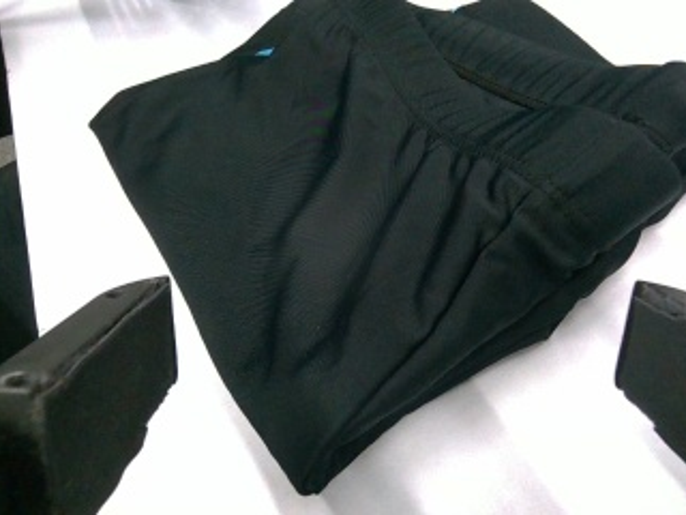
Where along the depth axis is the surface at column 339, row 54, counting from the camera?
a. 20.9 cm b. 5.9 cm c. 11.1 cm
a
Which is nearer in depth, the surface at column 406, row 408 or the surface at column 234, row 265?
a. the surface at column 234, row 265 b. the surface at column 406, row 408
b
Does the surface at column 517, row 41 lie beyond 50 cm of the camera?
a. No b. Yes
a
How far are the surface at column 234, row 265 and the surface at column 564, row 284 from each other?
a. 29.5 cm b. 6.0 cm c. 10.2 cm d. 17.3 cm
c
Which object lies further away from the lens, the surface at column 404, row 177 or the surface at column 564, row 284?
a. the surface at column 564, row 284 b. the surface at column 404, row 177
b
If I'm looking through this camera, how far away is the surface at column 543, row 451?
a. 6.7 cm b. 12.4 cm
b
